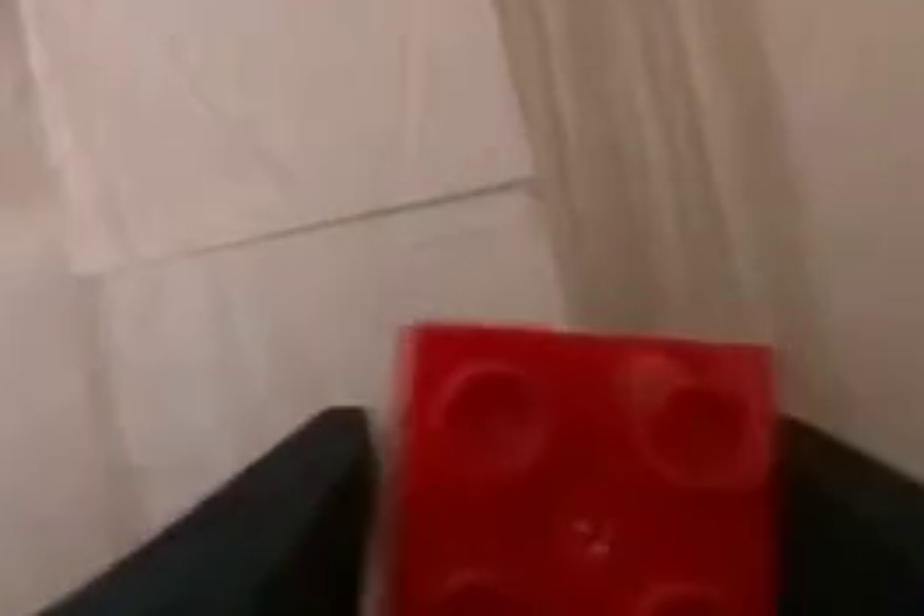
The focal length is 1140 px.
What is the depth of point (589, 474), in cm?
9.6
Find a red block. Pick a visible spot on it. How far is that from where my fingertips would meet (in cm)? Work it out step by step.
Where the fingertips would meet: pixel (555, 481), depth ≈ 11.0 cm
Red block: pixel (586, 481), depth ≈ 9.6 cm
Ahead = object depth - fingertip depth = 9.6 - 11.0 = -1.4 cm
Right of the fingertips ≈ 0.1 cm
Down from the fingertips ≈ -0.2 cm
Distance = √(ahead² + right² + down²) = √((-1.4)² + 0.1² + (-0.2)²) = 1.4 cm
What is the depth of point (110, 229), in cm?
11.7
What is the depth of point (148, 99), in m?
0.119
